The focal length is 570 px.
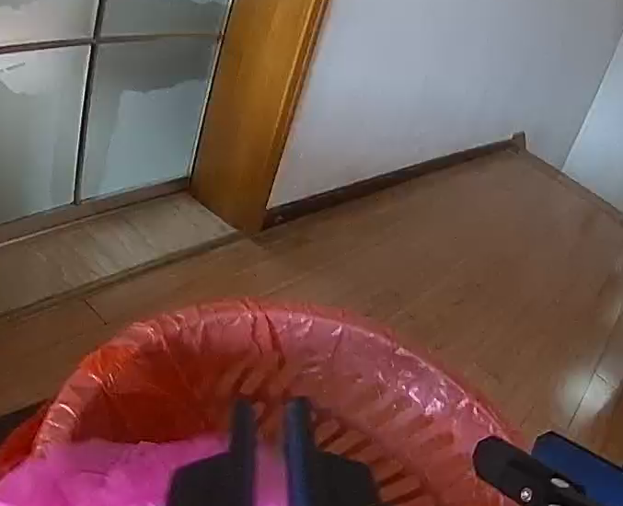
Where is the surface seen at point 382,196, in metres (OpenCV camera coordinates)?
(0.307, -0.245, 2.428)

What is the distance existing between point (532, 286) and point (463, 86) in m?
0.993

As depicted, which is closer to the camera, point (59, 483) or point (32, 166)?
point (59, 483)

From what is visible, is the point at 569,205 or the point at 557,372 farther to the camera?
the point at 569,205

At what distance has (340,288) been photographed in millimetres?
1773

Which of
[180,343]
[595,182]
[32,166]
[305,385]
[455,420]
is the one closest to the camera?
[180,343]

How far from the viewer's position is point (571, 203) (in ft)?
10.879

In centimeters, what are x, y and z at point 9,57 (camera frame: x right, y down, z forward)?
(-71.0, -47.9, 115.7)

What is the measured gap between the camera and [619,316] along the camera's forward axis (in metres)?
2.248

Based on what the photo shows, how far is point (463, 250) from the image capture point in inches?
88.62

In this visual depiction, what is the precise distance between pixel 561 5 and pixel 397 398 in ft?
11.177

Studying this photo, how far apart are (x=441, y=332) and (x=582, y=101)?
4017 millimetres

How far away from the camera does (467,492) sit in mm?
341

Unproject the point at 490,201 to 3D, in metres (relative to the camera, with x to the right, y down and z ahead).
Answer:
(0.926, -0.272, 2.813)

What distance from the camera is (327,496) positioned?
8.4cm

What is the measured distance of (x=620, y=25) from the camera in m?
4.417

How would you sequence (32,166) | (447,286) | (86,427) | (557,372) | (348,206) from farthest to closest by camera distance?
(348,206) > (447,286) > (557,372) > (32,166) > (86,427)

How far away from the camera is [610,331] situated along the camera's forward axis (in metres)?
2.113

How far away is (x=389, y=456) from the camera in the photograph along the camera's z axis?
1.276ft

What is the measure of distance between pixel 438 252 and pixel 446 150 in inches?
33.43

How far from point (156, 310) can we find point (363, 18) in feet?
3.535

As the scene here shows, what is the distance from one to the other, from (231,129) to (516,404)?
3.968 ft

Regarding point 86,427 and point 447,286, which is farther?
point 447,286
